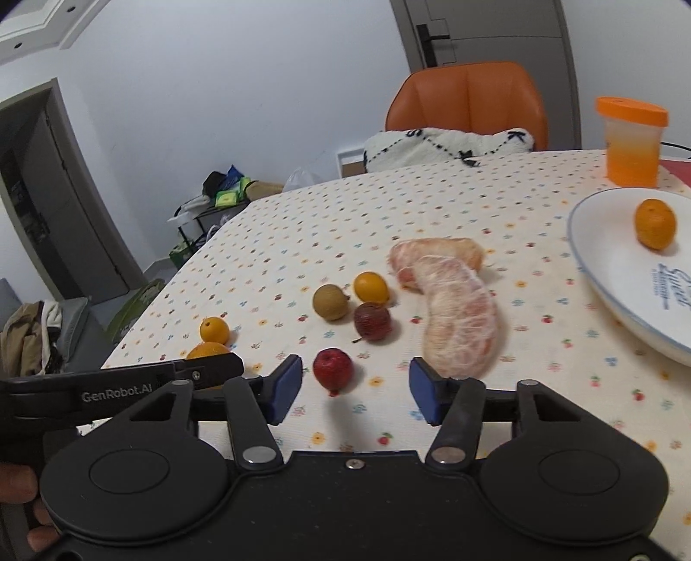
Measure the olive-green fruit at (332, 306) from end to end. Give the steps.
Real span ≈ 2.7 cm
Edges: (318, 287), (341, 317)
Span in the image = √((341 − 318)² + (317 − 287)²) = 38 px
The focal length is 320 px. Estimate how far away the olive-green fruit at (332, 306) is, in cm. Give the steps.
Depth = focal length × real span ÷ span in the image = 320 × 2.7 ÷ 38 = 22.7 cm
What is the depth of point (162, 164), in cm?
185.4
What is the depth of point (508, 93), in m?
0.67
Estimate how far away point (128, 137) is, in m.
1.74
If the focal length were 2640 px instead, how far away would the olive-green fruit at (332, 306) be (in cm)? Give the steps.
Depth = focal length × real span ÷ span in the image = 2640 × 2.7 ÷ 38 = 187.6 cm
